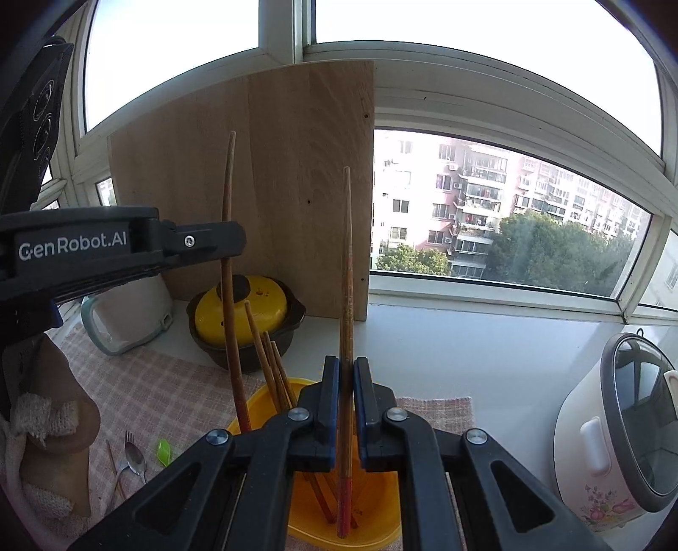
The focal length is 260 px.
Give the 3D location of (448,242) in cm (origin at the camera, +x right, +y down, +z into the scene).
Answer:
(20.5, -10.0, 46.5)

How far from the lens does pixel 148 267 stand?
0.061 meters

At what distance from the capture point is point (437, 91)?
25.0cm

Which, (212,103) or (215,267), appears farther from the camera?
(215,267)

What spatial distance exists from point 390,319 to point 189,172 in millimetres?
440

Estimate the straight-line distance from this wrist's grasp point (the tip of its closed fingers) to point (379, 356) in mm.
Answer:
283

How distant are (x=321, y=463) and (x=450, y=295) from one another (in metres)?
0.476

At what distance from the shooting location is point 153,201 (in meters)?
0.383

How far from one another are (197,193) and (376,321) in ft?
1.270

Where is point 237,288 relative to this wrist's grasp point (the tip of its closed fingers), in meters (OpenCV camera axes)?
(-0.144, -0.045, 0.211)

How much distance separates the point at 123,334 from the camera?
36.5 cm

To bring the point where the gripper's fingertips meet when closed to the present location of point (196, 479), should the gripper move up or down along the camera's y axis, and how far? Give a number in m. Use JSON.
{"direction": "down", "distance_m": 0.017}

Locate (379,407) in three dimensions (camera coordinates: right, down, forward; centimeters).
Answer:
(1.4, 4.1, 8.8)

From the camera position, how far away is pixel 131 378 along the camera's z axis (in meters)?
0.338

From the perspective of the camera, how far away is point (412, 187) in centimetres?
41.3

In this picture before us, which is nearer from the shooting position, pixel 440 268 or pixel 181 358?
pixel 181 358

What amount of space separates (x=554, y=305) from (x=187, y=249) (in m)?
0.657

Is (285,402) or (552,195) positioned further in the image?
(552,195)

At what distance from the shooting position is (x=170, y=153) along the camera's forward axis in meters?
0.327

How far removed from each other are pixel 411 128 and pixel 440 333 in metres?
0.347

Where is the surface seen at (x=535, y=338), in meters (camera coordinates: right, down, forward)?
(0.383, 0.085, 0.405)

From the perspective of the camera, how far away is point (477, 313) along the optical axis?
0.470 meters

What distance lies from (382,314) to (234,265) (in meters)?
0.284

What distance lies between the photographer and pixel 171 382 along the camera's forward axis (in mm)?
345

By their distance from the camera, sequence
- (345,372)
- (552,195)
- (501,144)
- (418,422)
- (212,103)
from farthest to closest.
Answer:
(552,195)
(501,144)
(212,103)
(345,372)
(418,422)

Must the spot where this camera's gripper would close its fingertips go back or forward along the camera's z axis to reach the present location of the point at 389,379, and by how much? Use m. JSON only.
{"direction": "forward", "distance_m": 0.235}

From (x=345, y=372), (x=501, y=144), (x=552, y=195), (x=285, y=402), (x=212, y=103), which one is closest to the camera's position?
(x=345, y=372)
